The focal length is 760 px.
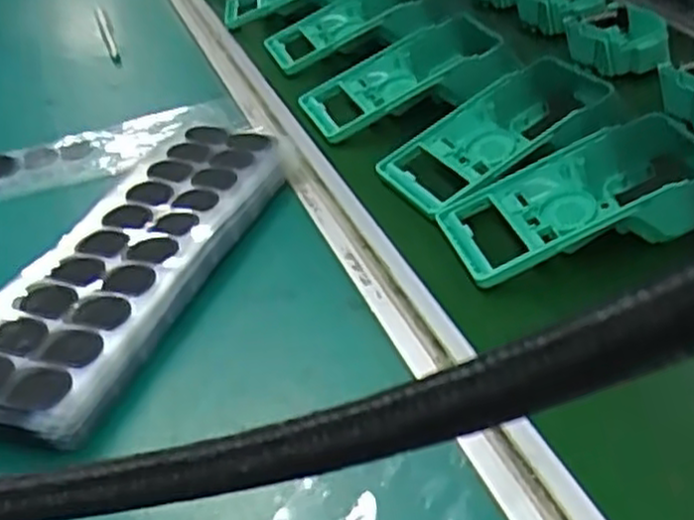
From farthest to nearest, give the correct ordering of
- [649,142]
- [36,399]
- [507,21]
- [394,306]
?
1. [507,21]
2. [649,142]
3. [394,306]
4. [36,399]

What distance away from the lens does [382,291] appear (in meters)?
0.462

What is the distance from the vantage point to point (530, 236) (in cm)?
47.9

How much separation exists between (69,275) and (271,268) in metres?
0.121

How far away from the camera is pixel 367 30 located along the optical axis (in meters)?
0.748

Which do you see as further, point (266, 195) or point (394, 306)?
point (266, 195)

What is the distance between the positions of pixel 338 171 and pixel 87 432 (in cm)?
29.7

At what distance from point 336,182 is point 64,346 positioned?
251mm

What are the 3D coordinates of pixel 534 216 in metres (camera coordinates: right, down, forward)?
(0.122, -0.028, 0.493)

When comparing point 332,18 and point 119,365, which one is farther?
point 332,18

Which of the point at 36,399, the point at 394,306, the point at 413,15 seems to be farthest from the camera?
the point at 413,15

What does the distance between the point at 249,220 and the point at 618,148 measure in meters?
0.254

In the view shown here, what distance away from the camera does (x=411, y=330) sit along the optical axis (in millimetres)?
431

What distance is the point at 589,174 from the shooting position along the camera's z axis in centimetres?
51.9

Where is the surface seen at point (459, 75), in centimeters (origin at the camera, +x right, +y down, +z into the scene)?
(9.2, -15.1, 62.3)

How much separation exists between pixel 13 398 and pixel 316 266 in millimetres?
194

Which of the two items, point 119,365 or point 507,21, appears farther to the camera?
point 507,21

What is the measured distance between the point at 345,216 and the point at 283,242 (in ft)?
0.173

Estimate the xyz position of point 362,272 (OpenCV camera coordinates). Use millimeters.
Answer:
(10, 8, 477)

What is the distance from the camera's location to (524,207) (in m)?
0.494

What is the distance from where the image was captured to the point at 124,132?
0.662 m

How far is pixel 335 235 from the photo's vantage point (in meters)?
0.523

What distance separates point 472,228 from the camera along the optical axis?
0.507 metres
